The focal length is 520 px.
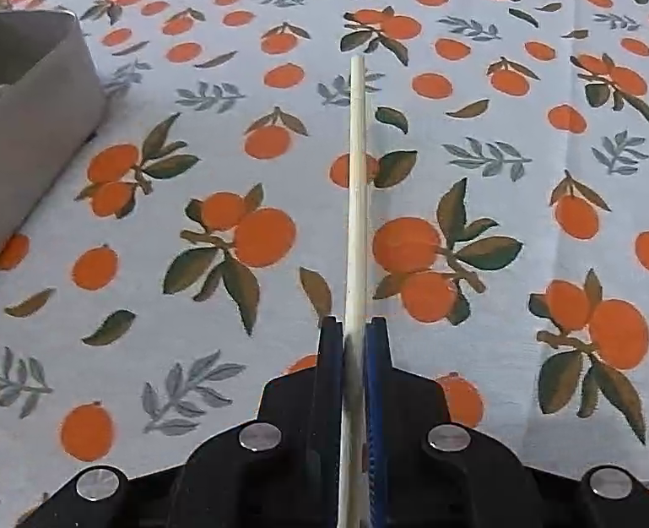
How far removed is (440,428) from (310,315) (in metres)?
0.099

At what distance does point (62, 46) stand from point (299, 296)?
15.6 centimetres

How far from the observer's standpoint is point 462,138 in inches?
8.86

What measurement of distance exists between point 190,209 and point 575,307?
156 millimetres

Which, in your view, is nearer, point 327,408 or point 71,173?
point 327,408

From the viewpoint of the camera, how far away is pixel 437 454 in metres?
0.078

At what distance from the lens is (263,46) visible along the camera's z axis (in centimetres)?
27.7

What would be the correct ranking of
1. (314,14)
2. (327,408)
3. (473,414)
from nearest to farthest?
(327,408) → (473,414) → (314,14)

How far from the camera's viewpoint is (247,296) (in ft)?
0.606

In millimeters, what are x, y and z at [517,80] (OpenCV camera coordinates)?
(101, -95, 247)

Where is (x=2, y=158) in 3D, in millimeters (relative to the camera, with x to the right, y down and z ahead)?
(-137, -41, 187)

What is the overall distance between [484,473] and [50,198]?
0.221 meters

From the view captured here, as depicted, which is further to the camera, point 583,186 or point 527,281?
point 583,186

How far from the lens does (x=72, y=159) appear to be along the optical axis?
0.766 ft

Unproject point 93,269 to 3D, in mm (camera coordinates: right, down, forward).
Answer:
(-93, 4, 195)

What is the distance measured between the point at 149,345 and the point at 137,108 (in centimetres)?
13.9

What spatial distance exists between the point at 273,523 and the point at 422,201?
15.6 cm

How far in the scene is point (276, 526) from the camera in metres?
0.070

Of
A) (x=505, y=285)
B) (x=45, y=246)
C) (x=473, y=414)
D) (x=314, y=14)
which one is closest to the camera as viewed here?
(x=473, y=414)

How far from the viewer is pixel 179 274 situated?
19.2 centimetres

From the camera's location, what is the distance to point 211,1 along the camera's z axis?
0.317m

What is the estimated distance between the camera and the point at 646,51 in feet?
0.864

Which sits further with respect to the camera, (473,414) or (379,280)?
(379,280)
